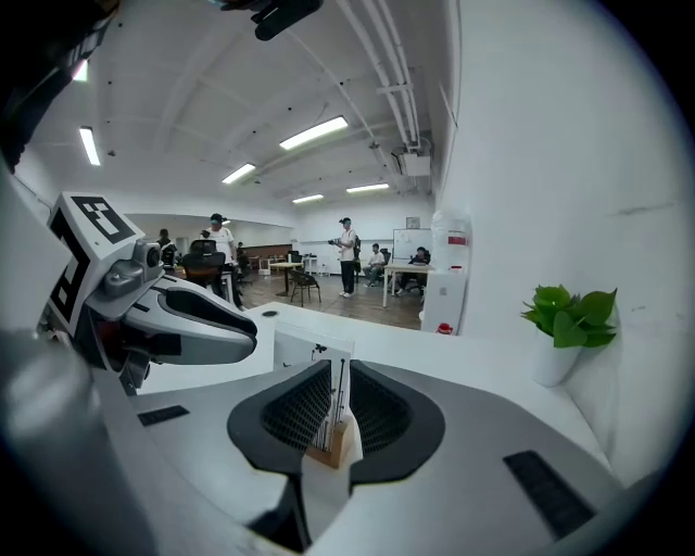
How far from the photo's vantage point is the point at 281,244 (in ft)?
16.46

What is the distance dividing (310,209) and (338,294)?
11.422 ft

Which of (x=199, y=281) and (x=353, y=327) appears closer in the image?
(x=353, y=327)

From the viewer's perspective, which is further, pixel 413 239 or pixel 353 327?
pixel 413 239

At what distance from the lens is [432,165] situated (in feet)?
9.54

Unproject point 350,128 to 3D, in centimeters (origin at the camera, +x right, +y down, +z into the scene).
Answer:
(6.3, -266.3, 236.4)

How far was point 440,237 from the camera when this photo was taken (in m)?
1.11

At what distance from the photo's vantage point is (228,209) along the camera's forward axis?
3927 millimetres

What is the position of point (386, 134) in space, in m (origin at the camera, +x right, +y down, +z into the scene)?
(0.727, -2.659, 2.451)

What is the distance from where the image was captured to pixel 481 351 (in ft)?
1.04

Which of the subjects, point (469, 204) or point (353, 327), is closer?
point (353, 327)

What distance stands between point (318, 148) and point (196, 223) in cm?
446.6

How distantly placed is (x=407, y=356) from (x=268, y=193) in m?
5.89

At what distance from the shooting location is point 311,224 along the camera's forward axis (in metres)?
5.40

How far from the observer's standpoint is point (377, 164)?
11.242 feet

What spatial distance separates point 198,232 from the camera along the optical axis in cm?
434.3

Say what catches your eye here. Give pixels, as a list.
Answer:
- holder (331,444)
- card (338,390)

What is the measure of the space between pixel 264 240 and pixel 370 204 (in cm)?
358.2
